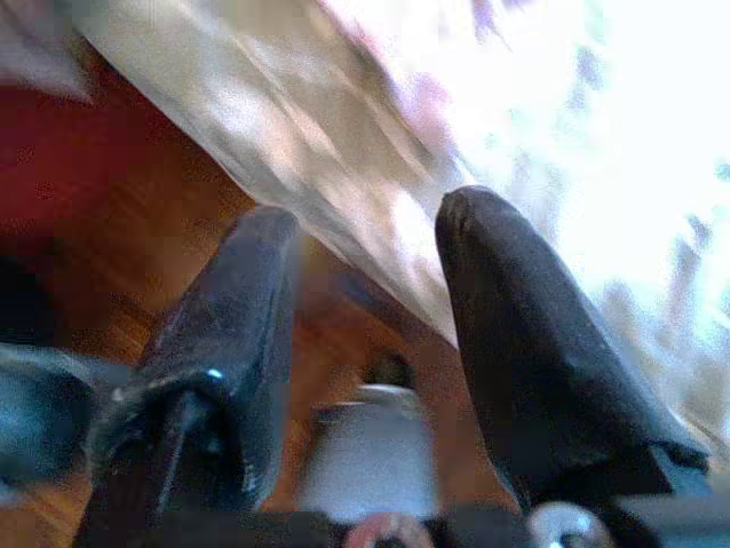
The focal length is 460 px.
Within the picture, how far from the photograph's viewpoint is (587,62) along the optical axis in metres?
0.25

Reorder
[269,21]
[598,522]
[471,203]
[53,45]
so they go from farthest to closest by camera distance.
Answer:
[53,45], [269,21], [471,203], [598,522]

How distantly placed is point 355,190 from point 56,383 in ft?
0.74

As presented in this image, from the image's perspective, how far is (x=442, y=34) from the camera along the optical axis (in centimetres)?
21.3

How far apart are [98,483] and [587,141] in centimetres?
26.6

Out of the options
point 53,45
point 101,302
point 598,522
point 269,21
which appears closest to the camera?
point 598,522

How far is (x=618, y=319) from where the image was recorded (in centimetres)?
26.6

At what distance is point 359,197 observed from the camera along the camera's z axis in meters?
0.28

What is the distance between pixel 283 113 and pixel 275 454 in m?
0.23

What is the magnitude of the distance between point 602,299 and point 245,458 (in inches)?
9.92

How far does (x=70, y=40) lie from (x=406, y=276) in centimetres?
27.2

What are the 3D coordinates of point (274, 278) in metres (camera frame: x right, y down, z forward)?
(-0.014, 0.001, 0.068)

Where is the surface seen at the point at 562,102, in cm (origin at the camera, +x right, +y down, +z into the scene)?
(10.8, -9.4, 24.8)

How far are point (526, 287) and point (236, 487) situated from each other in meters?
0.05

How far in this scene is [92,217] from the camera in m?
0.86

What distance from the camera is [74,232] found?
862 millimetres

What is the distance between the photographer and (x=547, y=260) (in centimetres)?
6.8

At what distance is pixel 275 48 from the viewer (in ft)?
0.81

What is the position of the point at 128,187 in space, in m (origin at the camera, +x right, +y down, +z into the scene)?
(-0.452, -0.166, 0.858)

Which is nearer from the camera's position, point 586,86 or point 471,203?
point 471,203

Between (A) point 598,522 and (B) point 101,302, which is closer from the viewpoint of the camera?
(A) point 598,522

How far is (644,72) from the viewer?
24.7 cm

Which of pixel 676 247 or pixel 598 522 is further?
pixel 676 247
